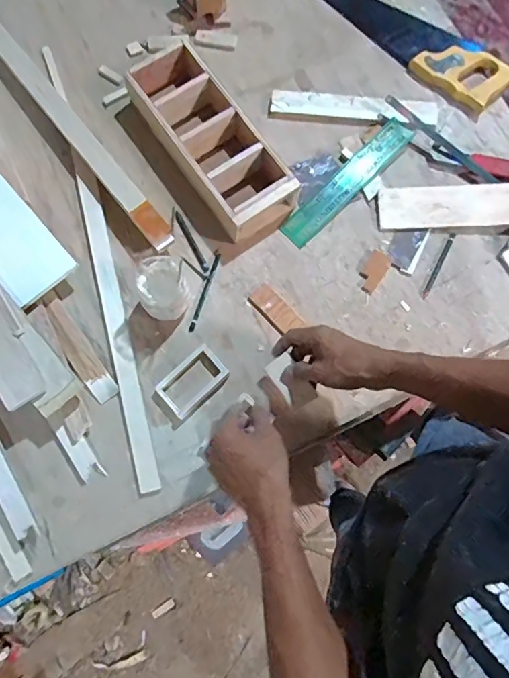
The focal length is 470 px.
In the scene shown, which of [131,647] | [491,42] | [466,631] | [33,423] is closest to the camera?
[466,631]

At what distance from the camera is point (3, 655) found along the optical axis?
119.1 centimetres

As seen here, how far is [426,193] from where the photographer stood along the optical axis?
2.321 ft

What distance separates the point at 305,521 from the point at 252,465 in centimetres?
96.7

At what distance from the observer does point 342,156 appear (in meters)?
0.733

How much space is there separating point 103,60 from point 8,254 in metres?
0.377

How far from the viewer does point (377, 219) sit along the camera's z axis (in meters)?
0.715

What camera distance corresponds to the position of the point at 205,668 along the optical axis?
1248 millimetres

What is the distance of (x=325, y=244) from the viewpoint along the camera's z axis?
0.704 meters

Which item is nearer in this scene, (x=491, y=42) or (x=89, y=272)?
(x=89, y=272)

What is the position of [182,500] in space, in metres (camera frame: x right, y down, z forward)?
(-0.095, 0.214, 0.627)

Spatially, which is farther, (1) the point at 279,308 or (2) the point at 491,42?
(2) the point at 491,42

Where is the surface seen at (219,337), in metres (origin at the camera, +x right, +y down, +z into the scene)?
(-0.049, -0.001, 0.670)

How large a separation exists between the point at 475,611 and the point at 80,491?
0.516 metres

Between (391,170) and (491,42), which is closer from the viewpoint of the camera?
(391,170)

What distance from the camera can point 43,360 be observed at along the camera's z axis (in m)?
0.591

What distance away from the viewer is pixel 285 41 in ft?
2.556

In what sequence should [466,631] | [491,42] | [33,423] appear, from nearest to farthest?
[466,631] → [33,423] → [491,42]

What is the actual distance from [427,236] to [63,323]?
545 mm

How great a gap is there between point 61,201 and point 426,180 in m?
0.565

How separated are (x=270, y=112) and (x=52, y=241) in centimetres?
39.1

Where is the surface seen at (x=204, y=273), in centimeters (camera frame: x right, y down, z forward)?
(-7.3, -9.6, 69.2)

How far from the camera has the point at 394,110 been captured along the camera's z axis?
2.411 feet
